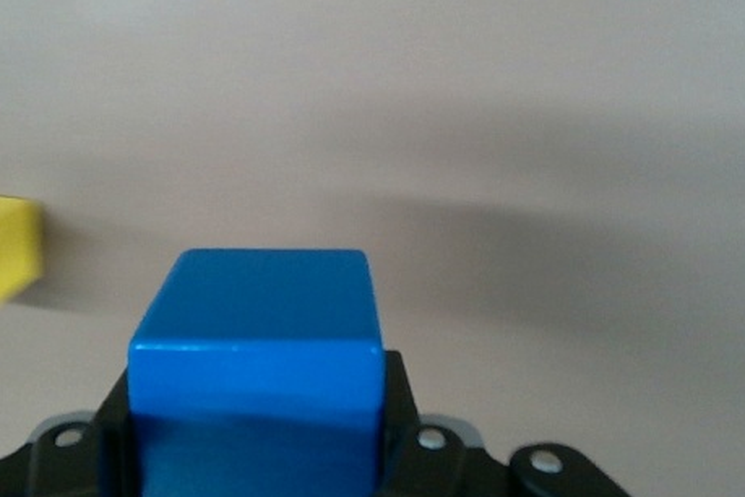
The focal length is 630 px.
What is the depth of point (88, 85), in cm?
35.0
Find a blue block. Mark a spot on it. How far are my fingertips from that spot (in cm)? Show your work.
Where the fingertips would meet: pixel (272, 385), depth ~ 16.4 cm
Blue block: pixel (257, 358), depth ~ 12.1 cm
Forward = object depth - fingertip depth = 12.1 - 16.4 = -4.3 cm
Right of the fingertips ~ 0.0 cm
Down from the fingertips ~ -2.1 cm
Straight-line distance = sqrt(forward**2 + right**2 + down**2) = sqrt((-4.3)**2 + 0.0**2 + (-2.1)**2) = 4.8 cm
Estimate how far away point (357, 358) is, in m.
0.12
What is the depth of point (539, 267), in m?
0.34
